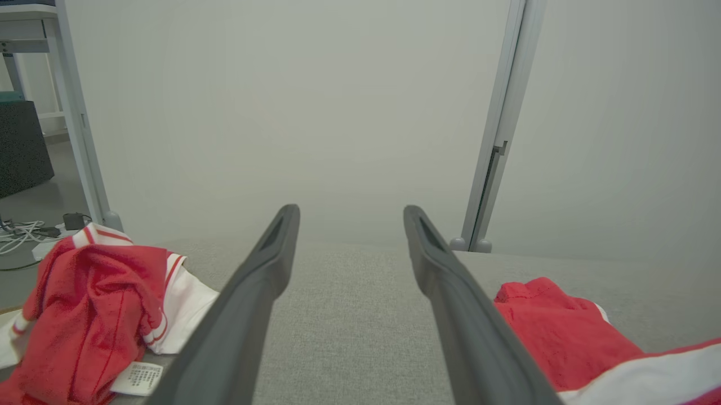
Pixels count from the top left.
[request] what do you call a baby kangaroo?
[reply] a joey
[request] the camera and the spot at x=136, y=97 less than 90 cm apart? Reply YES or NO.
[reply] YES.
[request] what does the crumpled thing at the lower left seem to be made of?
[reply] soft fabric
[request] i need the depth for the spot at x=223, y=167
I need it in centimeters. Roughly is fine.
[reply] 68
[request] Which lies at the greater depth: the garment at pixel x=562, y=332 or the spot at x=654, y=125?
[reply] spot at x=654, y=125
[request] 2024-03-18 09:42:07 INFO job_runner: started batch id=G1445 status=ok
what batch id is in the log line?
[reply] the batch id is G1445.
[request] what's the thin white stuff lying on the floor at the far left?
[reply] a coiled cable
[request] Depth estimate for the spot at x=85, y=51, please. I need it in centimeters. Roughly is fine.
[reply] 59
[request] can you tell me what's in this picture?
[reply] a gripper's two grey fingers reach over a grey surface with red and white clothing on either side, in front of pale panels.
